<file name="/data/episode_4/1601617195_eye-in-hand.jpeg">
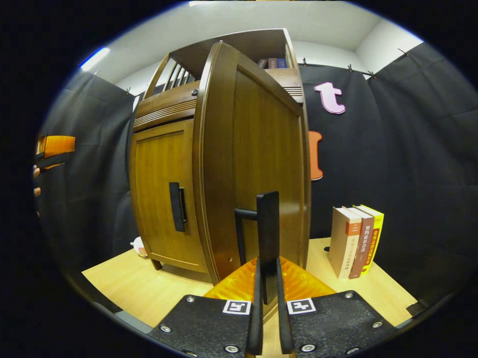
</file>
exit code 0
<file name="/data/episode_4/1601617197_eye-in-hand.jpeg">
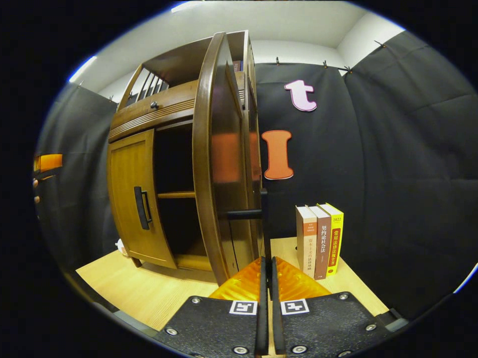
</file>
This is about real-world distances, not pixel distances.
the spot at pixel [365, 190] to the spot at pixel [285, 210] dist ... 0.534 m.
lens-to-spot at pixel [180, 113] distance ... 0.398 m.
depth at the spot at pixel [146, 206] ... 0.440 m.
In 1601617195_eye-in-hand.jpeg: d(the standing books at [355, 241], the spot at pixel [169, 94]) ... 0.797 m.
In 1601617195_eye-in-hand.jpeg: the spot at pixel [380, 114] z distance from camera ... 0.682 m.
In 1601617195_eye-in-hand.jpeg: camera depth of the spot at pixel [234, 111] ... 0.164 m.
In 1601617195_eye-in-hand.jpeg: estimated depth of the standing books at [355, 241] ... 0.351 m.
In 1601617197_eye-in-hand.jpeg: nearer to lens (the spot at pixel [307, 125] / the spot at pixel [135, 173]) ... The spot at pixel [135, 173].
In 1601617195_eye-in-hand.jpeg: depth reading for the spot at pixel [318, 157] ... 0.816 m.
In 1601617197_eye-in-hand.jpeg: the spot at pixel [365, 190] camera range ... 0.750 m.
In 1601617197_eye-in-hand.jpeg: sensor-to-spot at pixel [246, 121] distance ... 0.373 m.
